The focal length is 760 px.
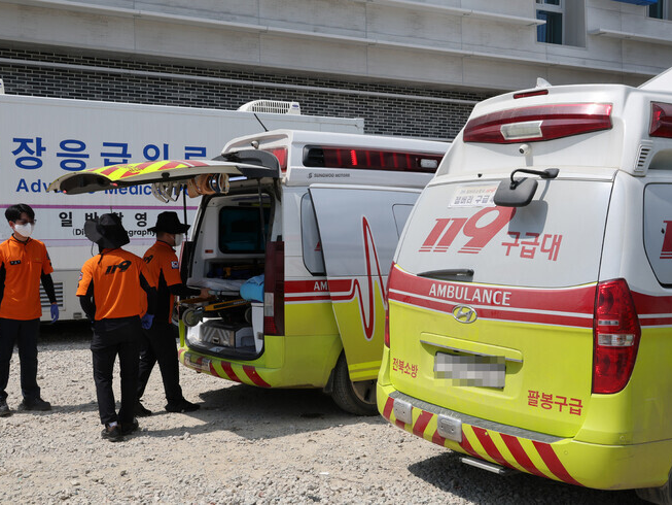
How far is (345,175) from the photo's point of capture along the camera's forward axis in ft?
20.8

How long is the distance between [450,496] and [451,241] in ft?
4.94

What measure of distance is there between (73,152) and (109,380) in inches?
194

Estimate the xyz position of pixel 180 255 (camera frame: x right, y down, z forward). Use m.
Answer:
(-1.50, 0.02, 7.32)

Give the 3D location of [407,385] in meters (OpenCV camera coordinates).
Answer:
(0.43, 0.81, 4.57)

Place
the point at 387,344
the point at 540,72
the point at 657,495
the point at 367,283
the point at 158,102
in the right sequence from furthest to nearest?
the point at 540,72 > the point at 158,102 > the point at 367,283 > the point at 387,344 > the point at 657,495

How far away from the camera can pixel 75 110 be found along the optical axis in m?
9.91

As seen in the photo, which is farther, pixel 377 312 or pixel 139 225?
pixel 139 225

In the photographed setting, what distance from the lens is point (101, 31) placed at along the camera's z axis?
1432cm

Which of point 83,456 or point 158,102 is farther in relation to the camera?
point 158,102

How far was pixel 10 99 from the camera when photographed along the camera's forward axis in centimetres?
960

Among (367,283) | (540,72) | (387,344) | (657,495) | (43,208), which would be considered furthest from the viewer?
(540,72)

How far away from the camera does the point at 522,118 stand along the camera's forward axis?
14.4 feet

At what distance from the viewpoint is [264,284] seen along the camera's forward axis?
19.5 feet

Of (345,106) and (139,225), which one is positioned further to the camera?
(345,106)

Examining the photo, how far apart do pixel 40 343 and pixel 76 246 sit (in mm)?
1415

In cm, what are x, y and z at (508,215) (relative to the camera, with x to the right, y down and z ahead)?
(94, -20, 412)

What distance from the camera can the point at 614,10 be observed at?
747 inches

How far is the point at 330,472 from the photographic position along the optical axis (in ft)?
16.1

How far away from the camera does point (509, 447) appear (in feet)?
12.6

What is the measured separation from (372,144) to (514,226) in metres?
2.67

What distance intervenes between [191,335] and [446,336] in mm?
3327

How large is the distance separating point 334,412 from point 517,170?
10.7 feet
